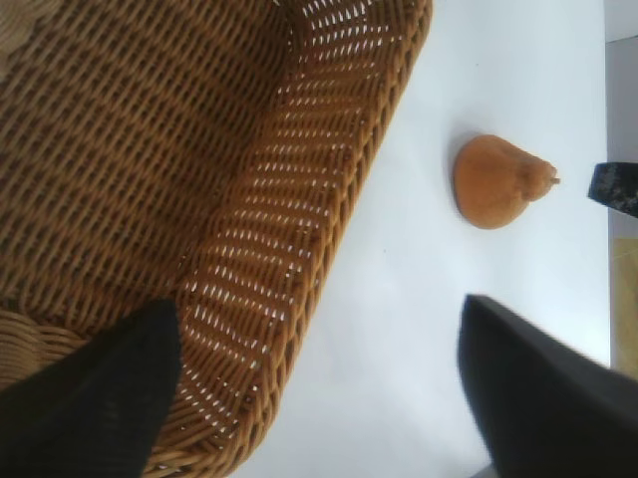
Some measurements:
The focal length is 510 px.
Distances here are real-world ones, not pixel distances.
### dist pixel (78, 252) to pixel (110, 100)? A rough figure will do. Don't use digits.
Eight centimetres.

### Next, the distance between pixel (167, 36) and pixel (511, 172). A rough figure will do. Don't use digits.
Twenty-eight centimetres.

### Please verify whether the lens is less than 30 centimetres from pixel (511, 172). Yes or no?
No.

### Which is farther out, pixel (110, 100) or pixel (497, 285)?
Pixel (497, 285).

